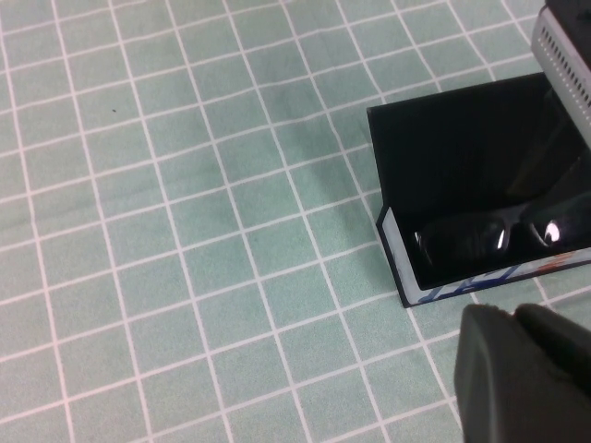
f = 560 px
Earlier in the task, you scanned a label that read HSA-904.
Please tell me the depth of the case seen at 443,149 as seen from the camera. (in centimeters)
37.9 centimeters

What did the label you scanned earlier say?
HSA-904

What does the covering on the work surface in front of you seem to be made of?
Fabric, like a tablecloth

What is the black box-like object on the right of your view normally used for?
A box like that is normally used to hold or store things.

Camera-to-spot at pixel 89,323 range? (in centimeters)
39.2 centimeters

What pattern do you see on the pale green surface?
A grid of pale lines

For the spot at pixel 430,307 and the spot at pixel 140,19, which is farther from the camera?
The spot at pixel 140,19

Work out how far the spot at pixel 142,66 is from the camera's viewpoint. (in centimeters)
48.1 centimeters

